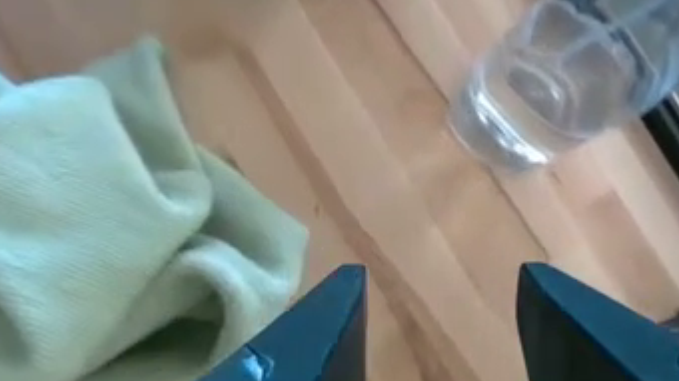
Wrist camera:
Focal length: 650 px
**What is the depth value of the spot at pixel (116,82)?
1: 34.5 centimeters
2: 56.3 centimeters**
1

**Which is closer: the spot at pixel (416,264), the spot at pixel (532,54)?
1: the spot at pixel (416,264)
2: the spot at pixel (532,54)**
2

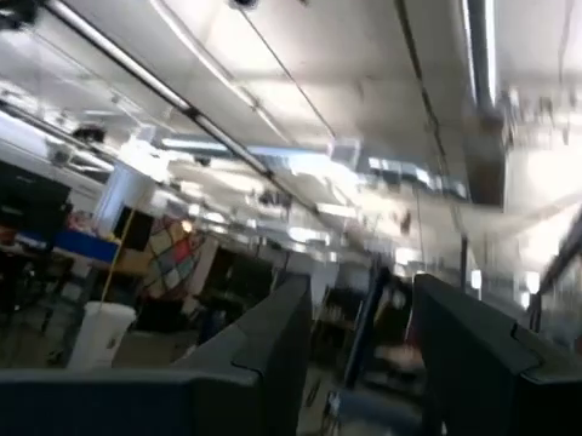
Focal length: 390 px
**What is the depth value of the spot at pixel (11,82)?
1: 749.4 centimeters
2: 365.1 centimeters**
2

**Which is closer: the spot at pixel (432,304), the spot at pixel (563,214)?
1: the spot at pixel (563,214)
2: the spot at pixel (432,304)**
2

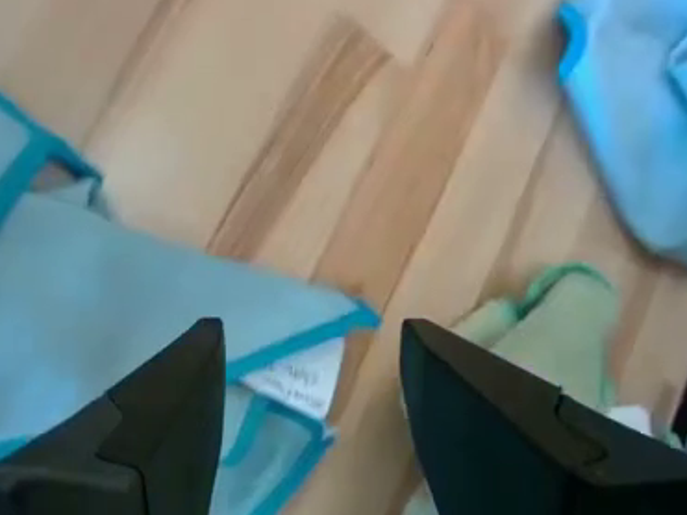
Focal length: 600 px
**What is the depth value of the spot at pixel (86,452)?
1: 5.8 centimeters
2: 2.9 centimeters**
1

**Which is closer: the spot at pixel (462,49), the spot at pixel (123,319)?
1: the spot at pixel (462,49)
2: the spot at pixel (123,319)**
2

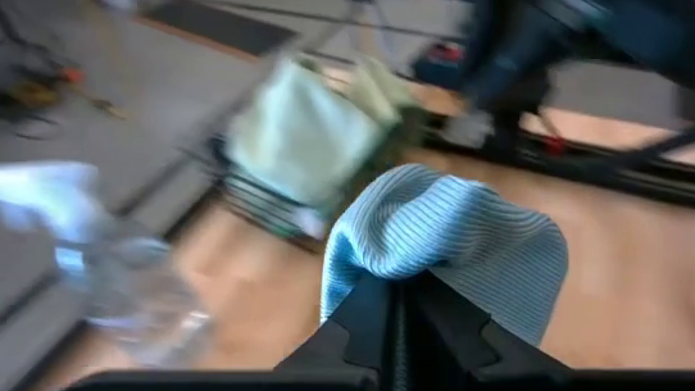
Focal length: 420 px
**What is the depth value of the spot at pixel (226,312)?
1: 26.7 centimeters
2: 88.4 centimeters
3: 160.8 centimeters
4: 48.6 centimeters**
4

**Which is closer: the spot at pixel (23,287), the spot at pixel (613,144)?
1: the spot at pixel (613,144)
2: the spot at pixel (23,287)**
1

